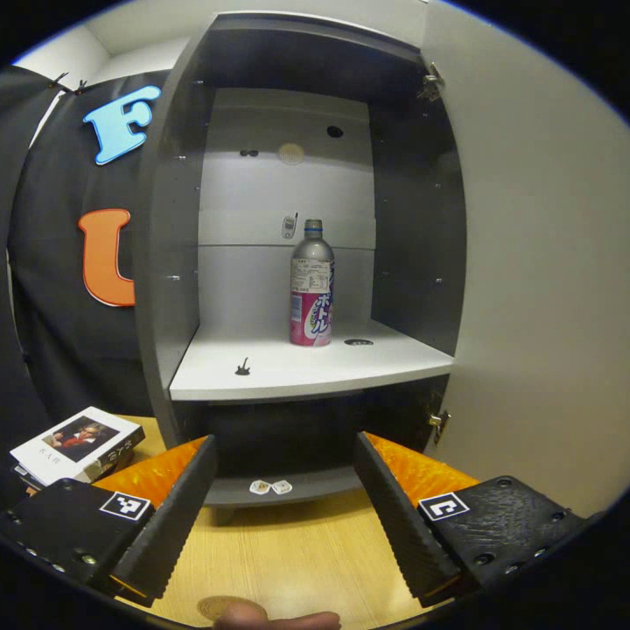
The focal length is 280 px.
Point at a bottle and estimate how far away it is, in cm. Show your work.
Location: (311, 283)
Endpoints: (290, 282), (333, 282)
Size in pixels = 333 - 290 = 43 px
Physical size: about 6.0 cm
Depth = focal length * physical size / size in pixels = 280 * 6.0 / 43 = 39.1 cm
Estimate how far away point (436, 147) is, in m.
0.299
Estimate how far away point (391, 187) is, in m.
0.442
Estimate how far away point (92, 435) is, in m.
0.380
